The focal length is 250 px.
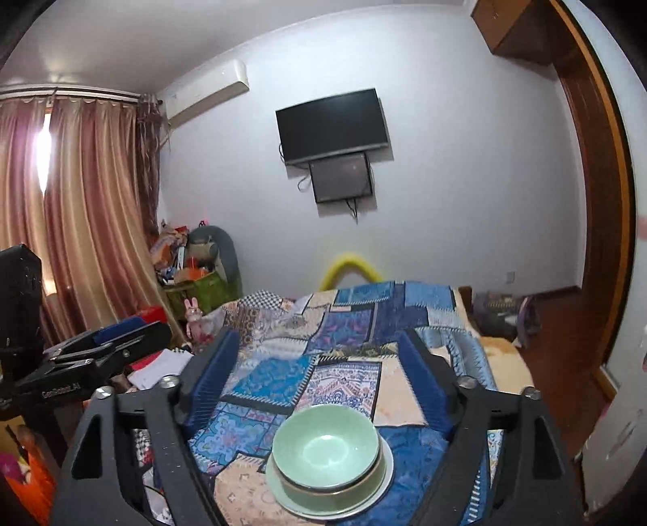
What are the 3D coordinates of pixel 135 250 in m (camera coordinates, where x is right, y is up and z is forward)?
(-1.396, 0.141, 1.564)

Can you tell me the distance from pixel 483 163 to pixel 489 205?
0.299m

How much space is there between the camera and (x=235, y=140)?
174.3cm

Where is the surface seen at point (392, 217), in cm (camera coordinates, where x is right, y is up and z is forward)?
(51.3, 34.9, 162.3)

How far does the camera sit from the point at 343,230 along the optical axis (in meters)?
1.736

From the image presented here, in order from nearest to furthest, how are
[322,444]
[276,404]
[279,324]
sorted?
1. [322,444]
2. [276,404]
3. [279,324]

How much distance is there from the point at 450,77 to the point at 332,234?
59.42 inches

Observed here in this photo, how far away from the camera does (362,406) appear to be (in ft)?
1.395

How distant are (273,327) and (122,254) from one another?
4.619 feet

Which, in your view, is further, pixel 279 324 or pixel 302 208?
pixel 302 208

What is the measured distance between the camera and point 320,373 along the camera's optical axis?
0.566 meters

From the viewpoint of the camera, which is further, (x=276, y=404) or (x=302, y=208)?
(x=302, y=208)

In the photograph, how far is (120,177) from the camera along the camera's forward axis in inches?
57.42

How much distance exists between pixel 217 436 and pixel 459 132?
1.963 meters

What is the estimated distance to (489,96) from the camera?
1148 mm

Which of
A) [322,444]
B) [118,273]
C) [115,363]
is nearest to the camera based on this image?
[115,363]

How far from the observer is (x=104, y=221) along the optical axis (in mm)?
1348

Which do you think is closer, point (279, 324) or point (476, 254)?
point (279, 324)

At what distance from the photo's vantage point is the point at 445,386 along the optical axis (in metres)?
0.078

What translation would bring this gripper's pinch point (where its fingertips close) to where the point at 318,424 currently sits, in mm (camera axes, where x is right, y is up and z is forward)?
(3, -205, 207)

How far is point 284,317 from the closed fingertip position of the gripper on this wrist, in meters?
1.039

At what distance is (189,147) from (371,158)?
1.585 meters

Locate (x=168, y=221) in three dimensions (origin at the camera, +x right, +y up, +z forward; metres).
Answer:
(-1.457, 0.465, 2.120)

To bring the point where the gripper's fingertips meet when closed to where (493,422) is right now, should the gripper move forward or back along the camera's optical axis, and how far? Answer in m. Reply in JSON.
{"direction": "back", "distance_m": 0.070}

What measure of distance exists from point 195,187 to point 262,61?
1.239 m

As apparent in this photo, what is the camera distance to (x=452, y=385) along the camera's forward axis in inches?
3.04

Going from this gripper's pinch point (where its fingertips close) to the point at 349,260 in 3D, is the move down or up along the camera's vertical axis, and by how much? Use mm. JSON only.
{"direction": "up", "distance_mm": 97}
